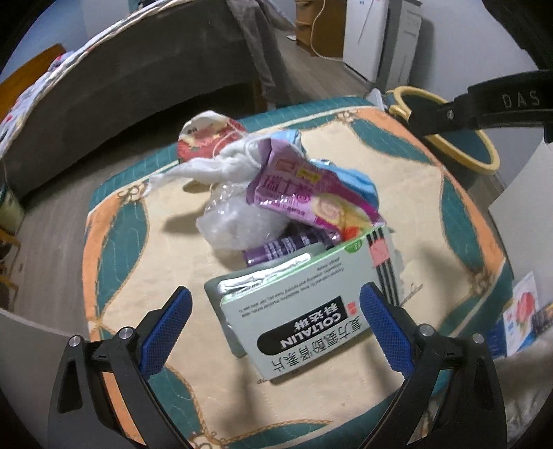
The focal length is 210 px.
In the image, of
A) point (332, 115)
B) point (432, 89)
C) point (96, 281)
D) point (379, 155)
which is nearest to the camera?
point (96, 281)

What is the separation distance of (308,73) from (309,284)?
47.49 inches

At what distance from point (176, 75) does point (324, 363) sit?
75.8 centimetres

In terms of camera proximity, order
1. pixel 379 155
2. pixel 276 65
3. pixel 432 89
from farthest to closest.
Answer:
pixel 432 89, pixel 276 65, pixel 379 155

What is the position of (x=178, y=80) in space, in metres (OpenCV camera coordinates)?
(-0.308, -0.463, 0.498)

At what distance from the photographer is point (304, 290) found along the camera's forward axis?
5.05 inches

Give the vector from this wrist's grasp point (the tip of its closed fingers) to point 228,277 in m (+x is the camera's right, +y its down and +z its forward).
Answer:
(-0.035, 0.001, 0.019)

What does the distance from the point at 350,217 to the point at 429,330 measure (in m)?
0.108

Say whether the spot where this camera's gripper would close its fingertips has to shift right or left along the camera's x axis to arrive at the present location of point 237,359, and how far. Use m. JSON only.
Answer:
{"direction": "left", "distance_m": 0.031}

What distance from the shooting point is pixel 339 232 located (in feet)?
0.498

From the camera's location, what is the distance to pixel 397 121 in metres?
0.282

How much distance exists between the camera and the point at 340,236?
152mm

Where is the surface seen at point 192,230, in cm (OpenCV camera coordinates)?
(-8.6, 0.2, 20.7)

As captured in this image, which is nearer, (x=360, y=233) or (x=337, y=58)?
(x=360, y=233)

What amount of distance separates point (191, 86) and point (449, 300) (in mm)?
782

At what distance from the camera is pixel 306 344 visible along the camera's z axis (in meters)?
0.128

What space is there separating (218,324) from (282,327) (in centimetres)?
6.5

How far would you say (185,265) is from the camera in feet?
0.617

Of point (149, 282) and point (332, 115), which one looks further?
point (332, 115)

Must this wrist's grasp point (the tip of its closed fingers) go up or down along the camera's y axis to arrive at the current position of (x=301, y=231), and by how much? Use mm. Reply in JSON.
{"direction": "up", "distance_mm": 32}

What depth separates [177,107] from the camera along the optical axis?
0.768m

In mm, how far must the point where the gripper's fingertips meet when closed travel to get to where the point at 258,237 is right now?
52

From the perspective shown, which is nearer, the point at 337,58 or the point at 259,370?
the point at 259,370

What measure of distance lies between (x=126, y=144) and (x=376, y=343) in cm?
99.2

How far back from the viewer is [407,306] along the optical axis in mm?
157

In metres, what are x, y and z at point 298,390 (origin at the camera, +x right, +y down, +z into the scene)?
(0.016, 0.126, 0.130)

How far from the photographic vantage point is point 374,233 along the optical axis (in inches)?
5.37
